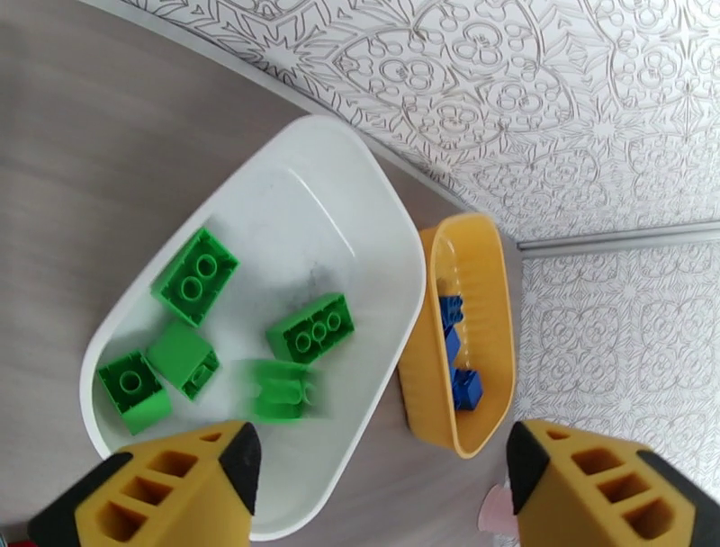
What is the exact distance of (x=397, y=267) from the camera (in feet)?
0.956

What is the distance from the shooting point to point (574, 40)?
0.216 meters

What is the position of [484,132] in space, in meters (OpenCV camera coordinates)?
(0.117, -0.137, 0.362)

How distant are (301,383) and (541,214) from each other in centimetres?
47.2

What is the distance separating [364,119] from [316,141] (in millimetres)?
135

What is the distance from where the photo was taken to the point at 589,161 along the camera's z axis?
0.389 metres

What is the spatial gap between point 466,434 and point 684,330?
0.480 metres

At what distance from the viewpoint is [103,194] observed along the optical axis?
168mm

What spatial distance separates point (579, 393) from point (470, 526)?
1.033 feet

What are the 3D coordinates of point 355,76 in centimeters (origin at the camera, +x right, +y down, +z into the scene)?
(-1.4, -15.8, 28.9)

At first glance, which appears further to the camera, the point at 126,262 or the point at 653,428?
the point at 653,428

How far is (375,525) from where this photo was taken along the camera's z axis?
32.4 cm

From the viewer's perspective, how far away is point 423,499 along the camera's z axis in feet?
1.291

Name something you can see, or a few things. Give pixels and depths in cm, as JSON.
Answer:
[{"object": "white bin", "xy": [297, 207], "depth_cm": 27.4}]

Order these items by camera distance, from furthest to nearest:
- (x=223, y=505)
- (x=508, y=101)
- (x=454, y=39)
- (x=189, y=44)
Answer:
(x=508, y=101)
(x=454, y=39)
(x=189, y=44)
(x=223, y=505)

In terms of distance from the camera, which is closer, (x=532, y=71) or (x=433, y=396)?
(x=532, y=71)

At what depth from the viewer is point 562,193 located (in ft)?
1.579

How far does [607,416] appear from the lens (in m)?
0.552
